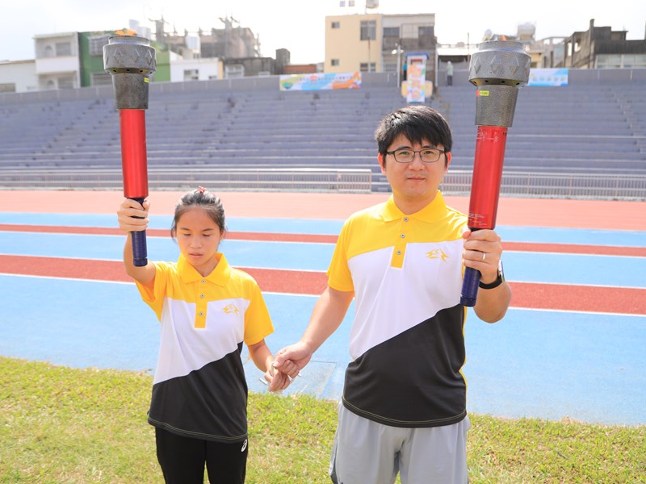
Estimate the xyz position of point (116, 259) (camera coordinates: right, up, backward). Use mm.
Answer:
(-3653, -308, -9927)

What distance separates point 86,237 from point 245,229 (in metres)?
3.46

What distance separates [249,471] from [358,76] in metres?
29.7

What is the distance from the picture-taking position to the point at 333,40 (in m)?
48.6

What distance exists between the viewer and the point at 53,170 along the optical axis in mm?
26098

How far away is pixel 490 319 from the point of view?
83.5 inches

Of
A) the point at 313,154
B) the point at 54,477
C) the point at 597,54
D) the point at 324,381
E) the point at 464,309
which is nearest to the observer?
the point at 464,309

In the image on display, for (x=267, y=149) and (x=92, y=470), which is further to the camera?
(x=267, y=149)

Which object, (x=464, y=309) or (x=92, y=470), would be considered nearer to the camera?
(x=464, y=309)

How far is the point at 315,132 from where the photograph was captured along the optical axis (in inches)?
1097

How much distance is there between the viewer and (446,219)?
7.52 feet

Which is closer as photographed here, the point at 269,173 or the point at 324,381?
the point at 324,381

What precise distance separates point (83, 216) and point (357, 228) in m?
14.8

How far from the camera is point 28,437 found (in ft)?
11.9

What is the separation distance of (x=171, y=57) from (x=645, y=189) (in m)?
40.4

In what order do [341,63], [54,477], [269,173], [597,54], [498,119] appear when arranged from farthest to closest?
[341,63] > [597,54] > [269,173] > [54,477] > [498,119]

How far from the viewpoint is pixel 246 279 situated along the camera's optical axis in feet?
8.89

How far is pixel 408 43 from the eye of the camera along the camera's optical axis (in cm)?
4630

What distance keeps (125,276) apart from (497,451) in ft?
21.8

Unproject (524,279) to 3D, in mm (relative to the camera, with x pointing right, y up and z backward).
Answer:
(3012, -562, -8428)

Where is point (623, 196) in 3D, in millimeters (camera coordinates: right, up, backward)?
(10015, 1518, -18792)

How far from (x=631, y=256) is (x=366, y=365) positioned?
954cm

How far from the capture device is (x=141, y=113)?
6.10 feet
